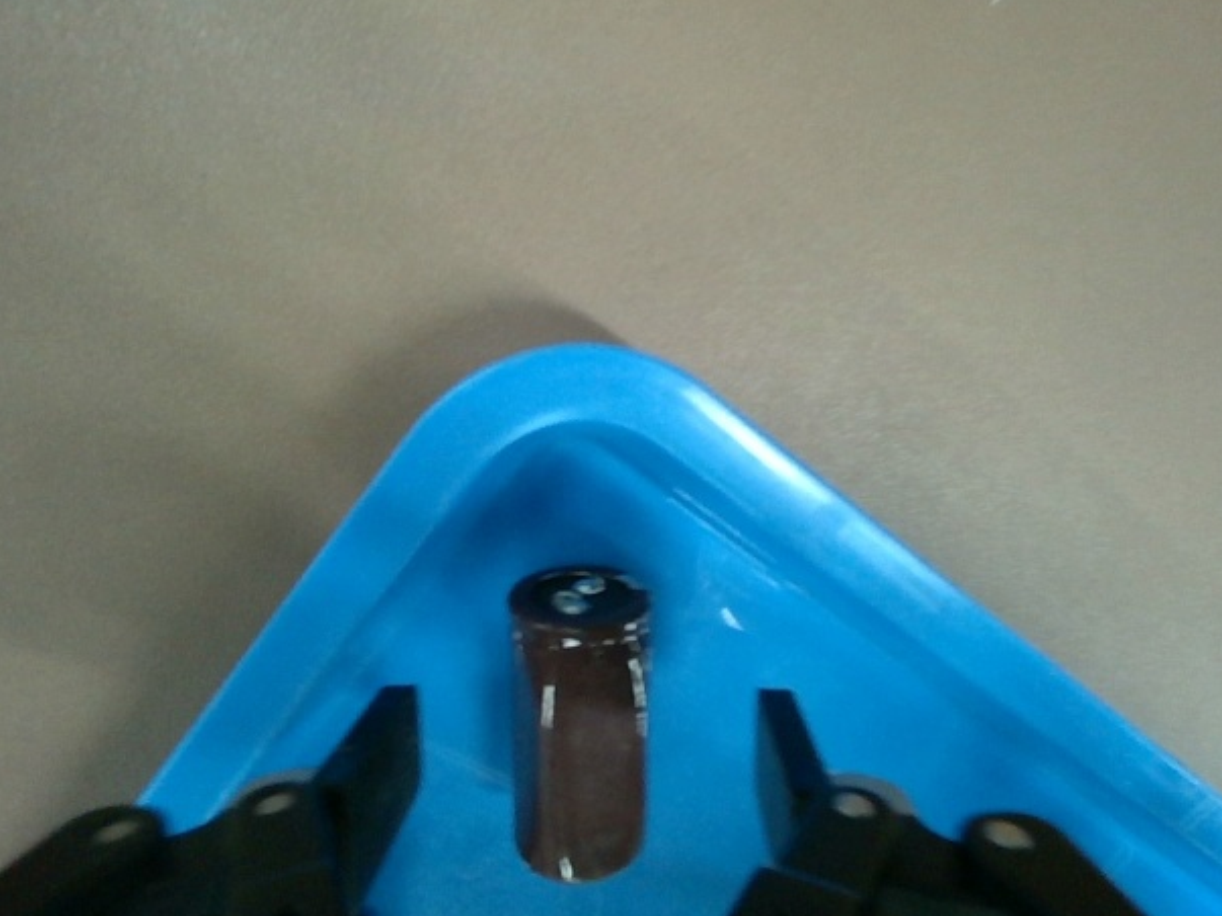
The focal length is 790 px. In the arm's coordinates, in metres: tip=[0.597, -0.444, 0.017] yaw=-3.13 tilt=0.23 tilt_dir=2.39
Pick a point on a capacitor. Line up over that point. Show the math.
Capacitor: pixel (580, 726)
Spot straight below the gripper: (585, 749)
Offset right in the picture ~ -0.002 m
Offset up in the picture ~ 0.011 m
Picture right, in the arm's axes = (cos(yaw), sin(yaw)) = (cos(-3.13), sin(-3.13)) = (-1.000, -0.012)
Picture up, in the arm's axes = (-sin(yaw), cos(yaw)) = (0.012, -1.000)
Move = offset right * picture right + offset up * picture up = -0.002 * (-1.000, -0.012) + 0.011 * (0.012, -1.000) = (0.002, -0.011) m
New position = tip + move = (0.597, -0.444) + (0.002, -0.011) = (0.599, -0.455) m
Distance to move = sqrt(0.002**2 + (-0.011)**2) = 0.011 m
Already lined up (within 0.02 m)? 0.011 < 0.02, so yes
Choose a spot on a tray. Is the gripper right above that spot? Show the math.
Tray: pixel (831, 515)
Spot straight below the gripper: (585, 749)
Offset right in the picture ~ 0.046 m
Offset up in the picture ~ 0.053 m
Picture right, in the arm's axes = (cos(yaw), sin(yaw)) = (cos(-3.13), sin(-3.13)) = (-1.000, -0.012)
Picture up, in the arm's axes = (-sin(yaw), cos(yaw)) = (0.012, -1.000)
Move = offset right * picture right + offset up * picture up = 0.046 * (-1.000, -0.012) + 0.053 * (0.012, -1.000) = (-0.045, -0.054) m
New position = tip + move = (0.597, -0.444) + (-0.045, -0.054) = (0.552, -0.498) m
Distance to move = sqrt((-0.045)**2 + (-0.054)**2) = 0.070 m
Lined up (within 0.02 m)? 0.070 >= 0.02, so no
